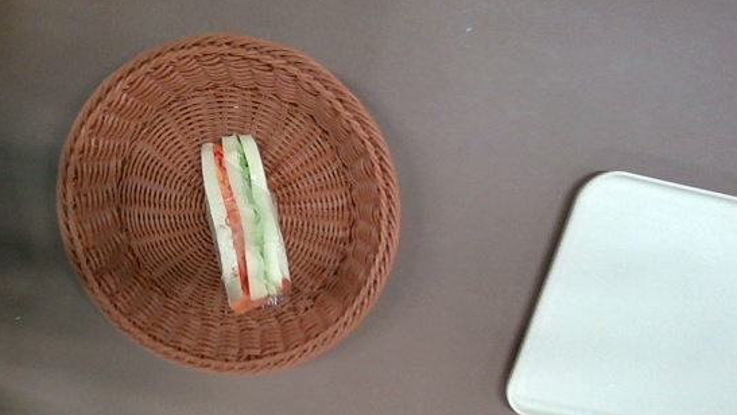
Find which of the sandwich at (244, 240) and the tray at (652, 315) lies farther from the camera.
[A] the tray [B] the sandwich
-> A
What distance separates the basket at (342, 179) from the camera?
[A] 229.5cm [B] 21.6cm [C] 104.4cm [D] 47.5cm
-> D
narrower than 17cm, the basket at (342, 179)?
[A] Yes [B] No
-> B
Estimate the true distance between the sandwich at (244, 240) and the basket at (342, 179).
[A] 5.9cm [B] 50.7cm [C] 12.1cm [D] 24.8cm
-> C
